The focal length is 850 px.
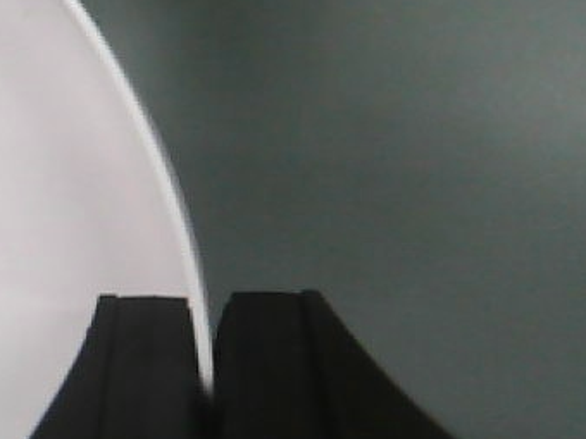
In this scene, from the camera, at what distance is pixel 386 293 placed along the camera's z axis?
1.317 metres

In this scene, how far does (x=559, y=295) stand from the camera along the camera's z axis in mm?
1301

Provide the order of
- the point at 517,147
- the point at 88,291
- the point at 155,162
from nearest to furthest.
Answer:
1. the point at 155,162
2. the point at 88,291
3. the point at 517,147

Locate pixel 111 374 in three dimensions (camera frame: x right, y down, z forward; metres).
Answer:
(-0.022, 0.019, 0.104)

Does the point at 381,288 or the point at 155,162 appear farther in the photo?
the point at 381,288

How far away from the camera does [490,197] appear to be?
4.514 feet

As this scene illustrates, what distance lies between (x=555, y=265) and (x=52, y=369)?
1240mm

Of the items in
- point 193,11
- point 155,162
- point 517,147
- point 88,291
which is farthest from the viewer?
point 193,11

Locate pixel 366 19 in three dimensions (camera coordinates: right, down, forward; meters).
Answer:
(0.134, -0.363, 1.538)

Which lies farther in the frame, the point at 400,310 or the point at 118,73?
the point at 400,310

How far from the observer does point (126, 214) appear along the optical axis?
0.152 meters

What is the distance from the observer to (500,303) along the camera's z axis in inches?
51.63

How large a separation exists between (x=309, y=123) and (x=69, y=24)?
4.285ft

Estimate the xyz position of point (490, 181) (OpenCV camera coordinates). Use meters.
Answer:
(0.310, -0.062, 1.388)

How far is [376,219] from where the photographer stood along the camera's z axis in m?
1.360

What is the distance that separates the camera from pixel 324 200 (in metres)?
1.376

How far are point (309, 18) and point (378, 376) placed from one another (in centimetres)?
148.8

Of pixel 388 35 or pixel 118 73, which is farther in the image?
pixel 388 35

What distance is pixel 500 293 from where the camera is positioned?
1.313 meters

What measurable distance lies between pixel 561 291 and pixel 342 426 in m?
1.273

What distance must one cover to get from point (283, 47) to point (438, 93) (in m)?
0.282

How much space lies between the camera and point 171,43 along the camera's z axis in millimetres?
1509

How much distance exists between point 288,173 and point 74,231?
4.084ft
